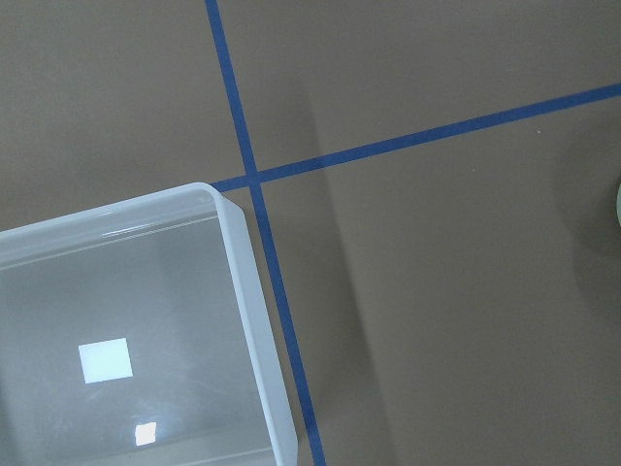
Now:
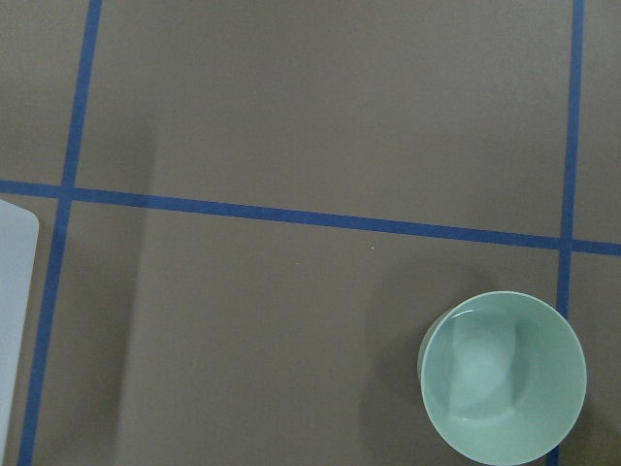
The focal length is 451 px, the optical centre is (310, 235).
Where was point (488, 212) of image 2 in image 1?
out of view
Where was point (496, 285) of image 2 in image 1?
out of view
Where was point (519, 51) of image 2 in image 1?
out of view
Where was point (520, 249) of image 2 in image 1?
out of view
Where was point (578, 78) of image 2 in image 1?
out of view
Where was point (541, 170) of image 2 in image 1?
out of view
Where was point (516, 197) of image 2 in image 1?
out of view
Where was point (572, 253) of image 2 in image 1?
out of view
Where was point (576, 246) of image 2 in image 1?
out of view
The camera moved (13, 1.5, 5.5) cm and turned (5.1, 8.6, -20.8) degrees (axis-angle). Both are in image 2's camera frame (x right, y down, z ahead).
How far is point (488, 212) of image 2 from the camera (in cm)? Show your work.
In image 1: out of view, so can't triangulate
Depth: about 35.8 cm
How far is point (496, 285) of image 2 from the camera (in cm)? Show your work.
In image 1: out of view, so can't triangulate
Depth: about 35.5 cm
